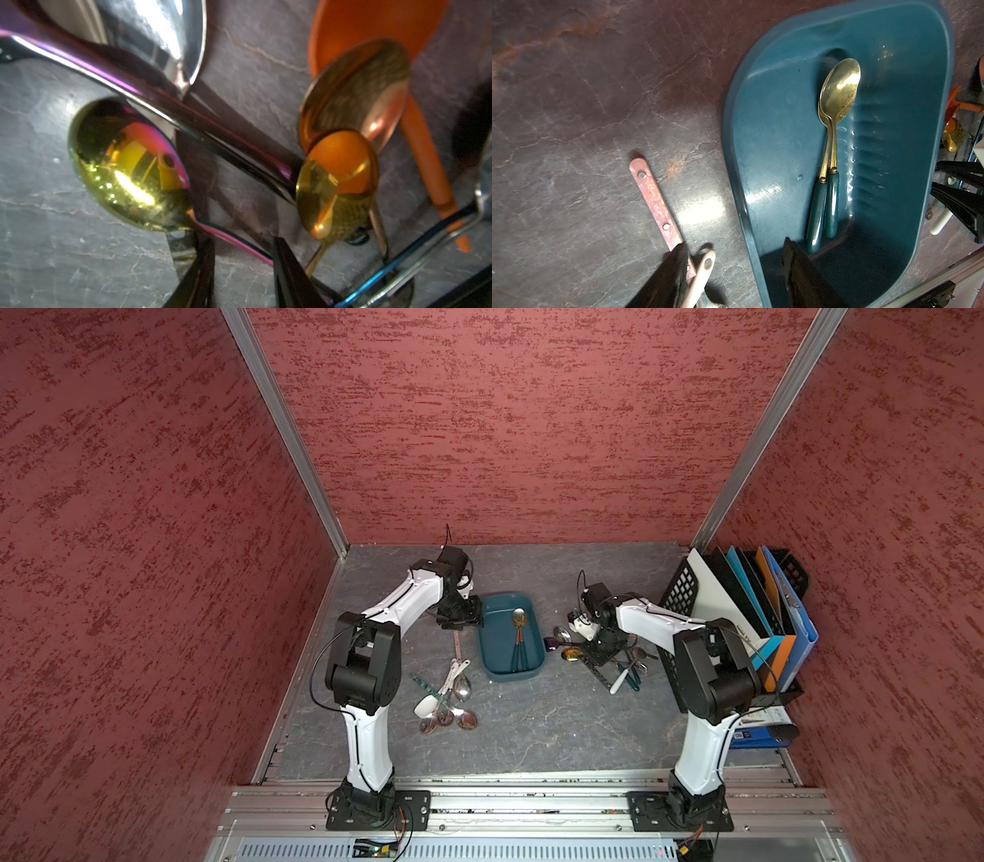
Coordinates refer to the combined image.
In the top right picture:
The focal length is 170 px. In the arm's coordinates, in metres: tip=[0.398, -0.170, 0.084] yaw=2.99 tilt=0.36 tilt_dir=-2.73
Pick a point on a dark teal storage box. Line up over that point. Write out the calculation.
Dark teal storage box: pixel (772, 134)
Spot straight below the gripper: (712, 190)
Gap right in the picture: about 0.057 m
Gap up in the picture: about 0.046 m
Picture right, in the arm's axes = (cos(yaw), sin(yaw)) = (cos(2.99), sin(2.99)) = (-0.989, 0.151)
Picture up, in the arm's axes = (-sin(yaw), cos(yaw)) = (-0.151, -0.989)
Move = gap right * picture right + gap up * picture up = 0.057 * (-0.989, 0.151) + 0.046 * (-0.151, -0.989) = (-0.063, -0.037) m
New position = tip + move = (0.398, -0.170) + (-0.063, -0.037) = (0.335, -0.207) m
Distance to move = sqrt((-0.063)^2 + (-0.037)^2) = 0.073 m
Lined up before moving (within 0.02 m)? 0.073 >= 0.02, so no
